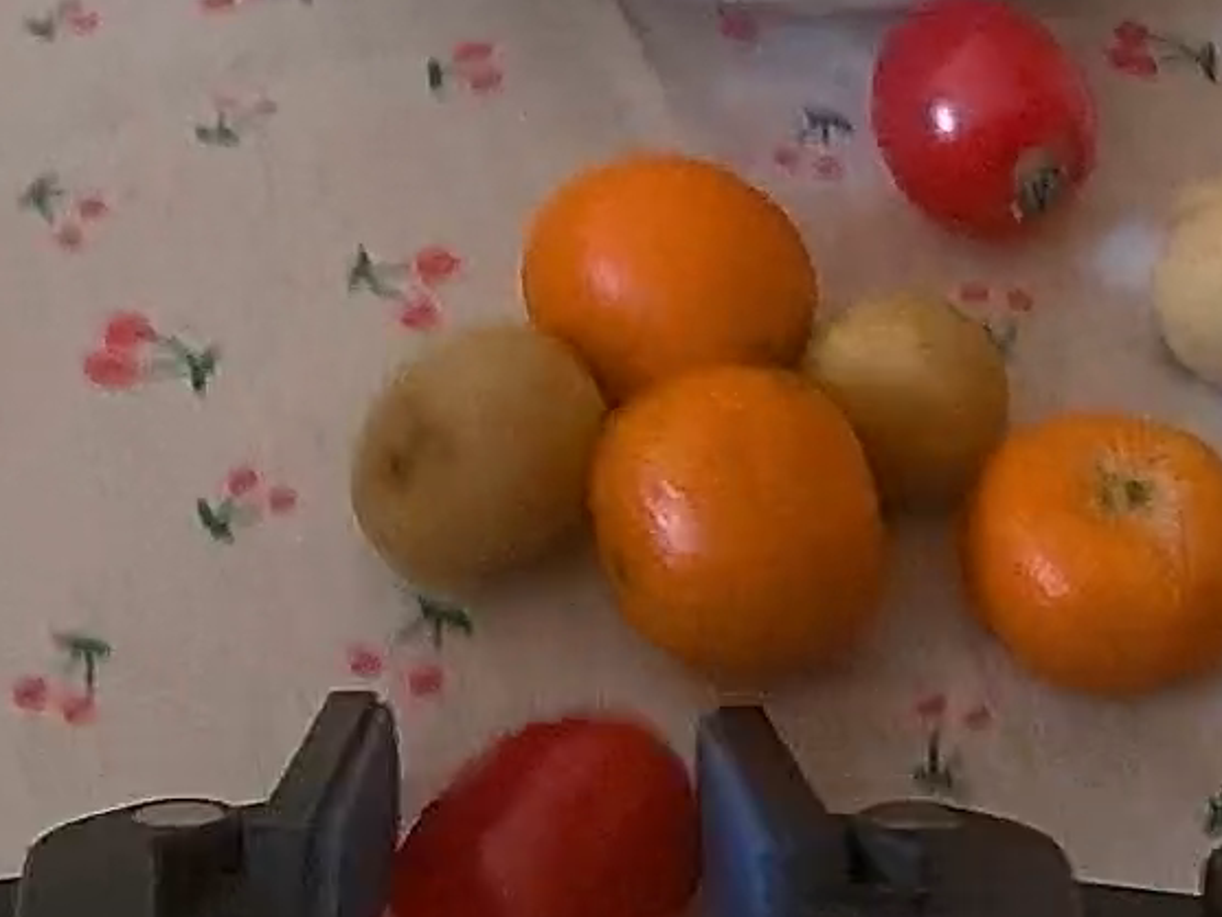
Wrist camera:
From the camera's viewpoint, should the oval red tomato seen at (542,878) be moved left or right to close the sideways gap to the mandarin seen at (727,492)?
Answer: right
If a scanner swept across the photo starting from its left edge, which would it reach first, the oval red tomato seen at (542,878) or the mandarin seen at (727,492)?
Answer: the oval red tomato
